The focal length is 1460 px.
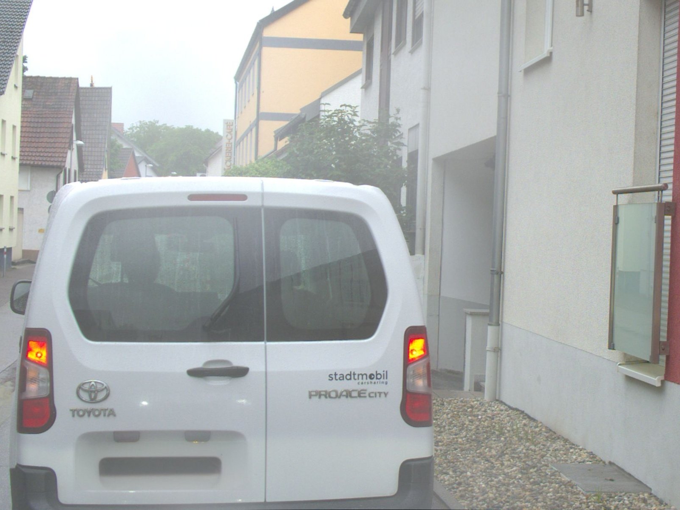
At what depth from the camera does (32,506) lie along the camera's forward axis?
5636mm

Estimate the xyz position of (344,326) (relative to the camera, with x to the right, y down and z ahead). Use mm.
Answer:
(17, 285, 5848)

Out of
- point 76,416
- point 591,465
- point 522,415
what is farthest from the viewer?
point 522,415

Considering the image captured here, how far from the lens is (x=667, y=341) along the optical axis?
30.2 ft

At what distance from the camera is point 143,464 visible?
5757mm

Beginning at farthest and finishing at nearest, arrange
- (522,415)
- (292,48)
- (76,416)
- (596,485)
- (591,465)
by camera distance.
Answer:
1. (292,48)
2. (522,415)
3. (591,465)
4. (596,485)
5. (76,416)

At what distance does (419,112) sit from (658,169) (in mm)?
13505

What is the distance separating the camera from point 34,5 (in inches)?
2324

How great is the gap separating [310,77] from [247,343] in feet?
161

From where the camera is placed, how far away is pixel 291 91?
5424cm

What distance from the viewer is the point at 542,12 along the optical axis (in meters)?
13.2

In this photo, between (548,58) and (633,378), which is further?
(548,58)

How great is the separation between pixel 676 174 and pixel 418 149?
1360cm

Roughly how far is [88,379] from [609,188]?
18.1 ft

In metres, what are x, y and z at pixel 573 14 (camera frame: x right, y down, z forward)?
(1.88, -1.93, 11.70)

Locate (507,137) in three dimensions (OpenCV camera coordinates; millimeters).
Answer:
(1679, -1177, 14581)

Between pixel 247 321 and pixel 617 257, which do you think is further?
pixel 617 257

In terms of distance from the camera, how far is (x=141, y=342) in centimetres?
575

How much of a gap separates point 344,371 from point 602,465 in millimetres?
4501

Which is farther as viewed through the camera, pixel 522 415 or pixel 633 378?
pixel 522 415

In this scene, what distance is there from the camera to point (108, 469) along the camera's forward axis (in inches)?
226

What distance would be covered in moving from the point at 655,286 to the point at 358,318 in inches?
146

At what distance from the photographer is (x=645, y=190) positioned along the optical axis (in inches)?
369
